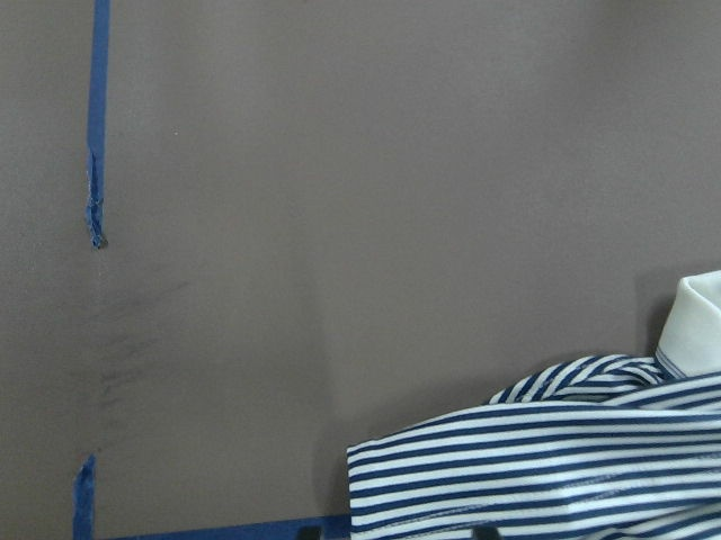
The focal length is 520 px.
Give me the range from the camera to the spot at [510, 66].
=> about 29.5 centimetres
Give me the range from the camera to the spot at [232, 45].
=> about 30.4 centimetres
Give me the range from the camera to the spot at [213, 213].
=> about 27.8 centimetres
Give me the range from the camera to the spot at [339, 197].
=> about 27.8 centimetres
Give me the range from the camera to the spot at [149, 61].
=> about 30.3 centimetres
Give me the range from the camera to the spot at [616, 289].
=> about 26.0 centimetres
